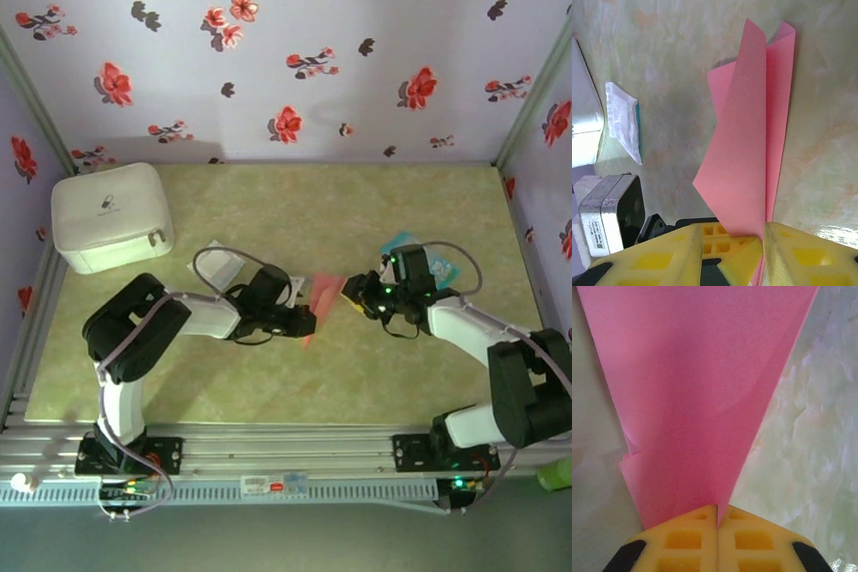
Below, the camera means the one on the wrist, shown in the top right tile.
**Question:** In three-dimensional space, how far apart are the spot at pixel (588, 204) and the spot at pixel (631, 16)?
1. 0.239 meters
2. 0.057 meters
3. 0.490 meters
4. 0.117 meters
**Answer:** 1

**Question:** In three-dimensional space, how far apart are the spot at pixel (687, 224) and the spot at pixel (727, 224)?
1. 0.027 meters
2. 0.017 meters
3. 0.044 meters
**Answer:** 3

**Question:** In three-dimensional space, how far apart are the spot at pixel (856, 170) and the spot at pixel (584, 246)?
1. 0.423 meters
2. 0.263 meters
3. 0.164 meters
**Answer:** 3

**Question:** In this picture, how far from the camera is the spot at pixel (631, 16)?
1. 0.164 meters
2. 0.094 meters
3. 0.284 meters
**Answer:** 3

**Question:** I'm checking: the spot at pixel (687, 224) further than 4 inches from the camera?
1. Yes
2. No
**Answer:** 1

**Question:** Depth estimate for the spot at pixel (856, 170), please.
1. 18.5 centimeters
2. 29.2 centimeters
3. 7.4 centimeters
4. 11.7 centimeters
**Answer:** 4

